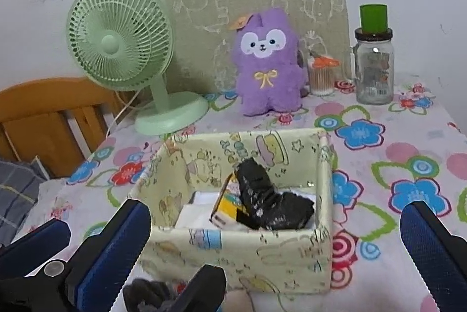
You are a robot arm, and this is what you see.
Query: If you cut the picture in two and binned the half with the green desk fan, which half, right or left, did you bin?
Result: left
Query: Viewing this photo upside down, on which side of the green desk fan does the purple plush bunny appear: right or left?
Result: left
